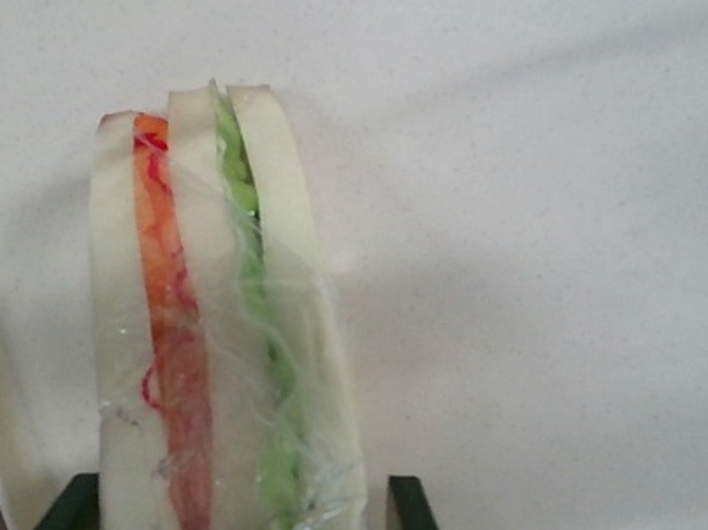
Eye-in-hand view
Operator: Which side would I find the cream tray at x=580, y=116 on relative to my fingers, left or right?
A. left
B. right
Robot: B. right
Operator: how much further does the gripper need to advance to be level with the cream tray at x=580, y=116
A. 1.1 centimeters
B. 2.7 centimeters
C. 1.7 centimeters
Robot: B. 2.7 centimeters
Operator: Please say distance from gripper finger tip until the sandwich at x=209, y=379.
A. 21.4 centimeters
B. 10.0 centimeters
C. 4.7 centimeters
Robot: C. 4.7 centimeters
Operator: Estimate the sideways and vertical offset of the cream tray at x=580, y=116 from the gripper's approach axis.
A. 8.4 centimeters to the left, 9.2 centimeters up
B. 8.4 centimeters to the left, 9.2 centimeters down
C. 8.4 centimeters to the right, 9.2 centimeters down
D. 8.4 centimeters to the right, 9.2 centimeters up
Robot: D. 8.4 centimeters to the right, 9.2 centimeters up
